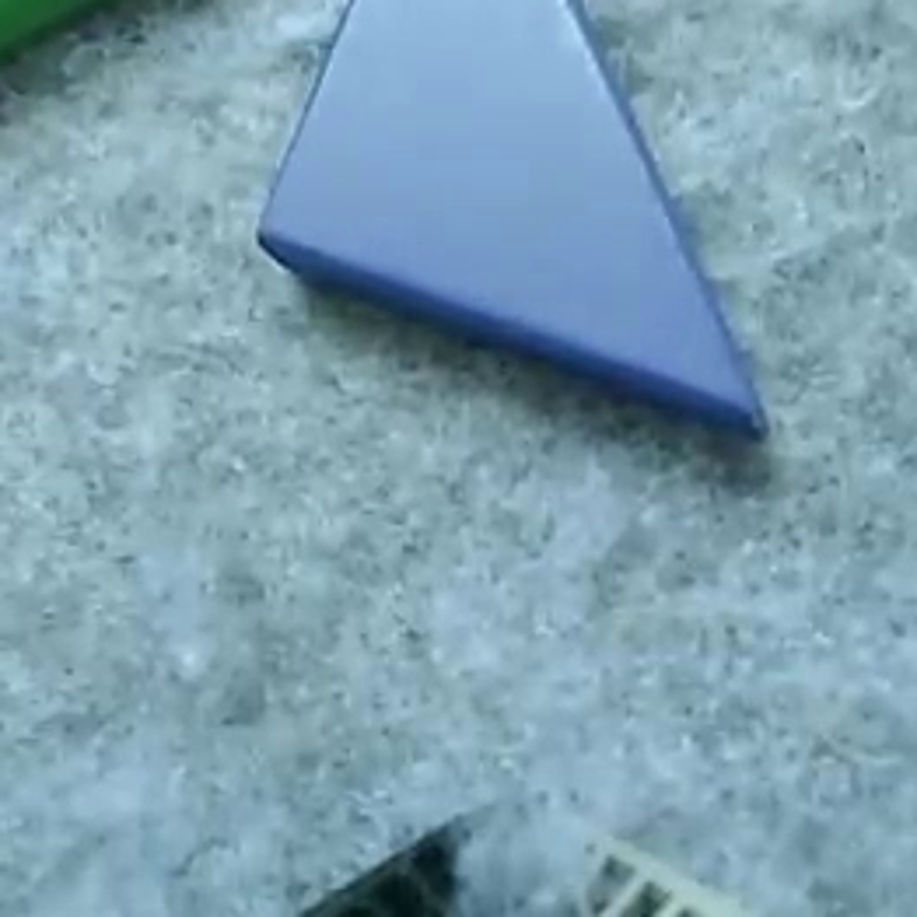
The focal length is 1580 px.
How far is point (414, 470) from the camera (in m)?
0.139
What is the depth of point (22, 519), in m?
0.145
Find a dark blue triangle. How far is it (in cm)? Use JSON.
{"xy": [502, 138], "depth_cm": 13.1}
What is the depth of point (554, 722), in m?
0.135
